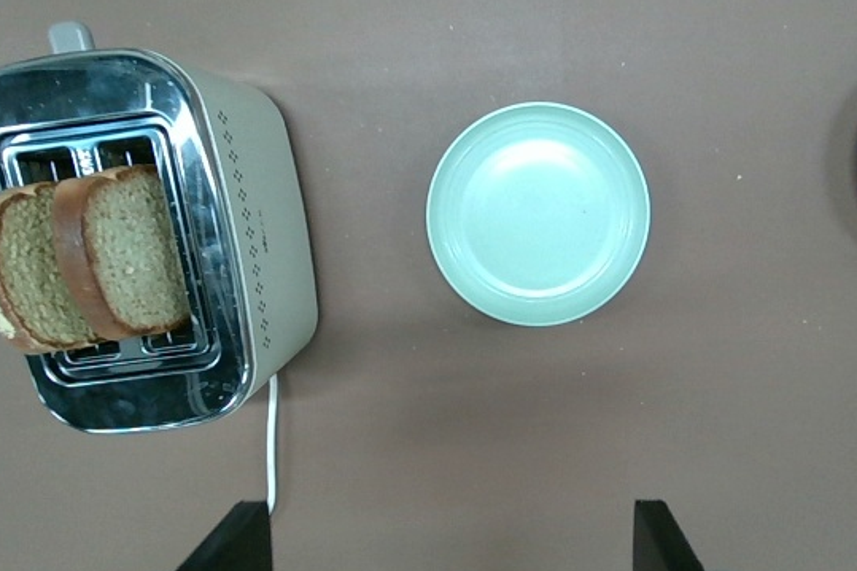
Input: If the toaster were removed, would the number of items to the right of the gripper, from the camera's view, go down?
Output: no
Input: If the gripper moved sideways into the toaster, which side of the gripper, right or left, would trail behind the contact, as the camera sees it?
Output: right
